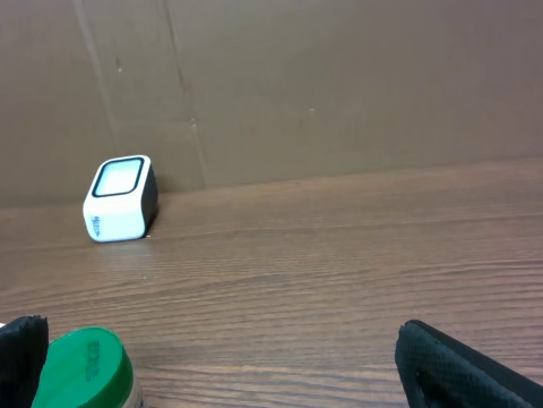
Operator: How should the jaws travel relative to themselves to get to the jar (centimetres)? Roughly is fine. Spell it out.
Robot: Eight centimetres left / eleven centimetres down / eight centimetres forward.
